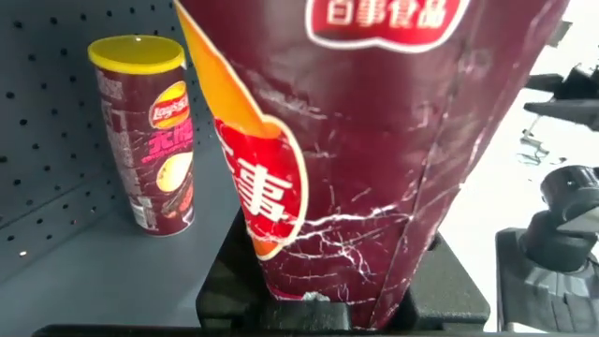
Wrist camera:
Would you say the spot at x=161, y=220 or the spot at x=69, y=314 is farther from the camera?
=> spot at x=161, y=220
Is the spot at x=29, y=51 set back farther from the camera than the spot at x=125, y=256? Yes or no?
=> no
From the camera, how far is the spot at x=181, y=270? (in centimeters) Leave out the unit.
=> 32.1
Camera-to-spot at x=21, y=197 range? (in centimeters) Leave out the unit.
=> 28.4
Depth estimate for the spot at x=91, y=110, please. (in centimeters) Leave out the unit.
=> 32.1
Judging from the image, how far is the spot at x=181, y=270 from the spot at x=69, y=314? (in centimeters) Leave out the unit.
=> 9.7
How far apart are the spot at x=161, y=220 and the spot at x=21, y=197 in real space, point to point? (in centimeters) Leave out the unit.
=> 12.3
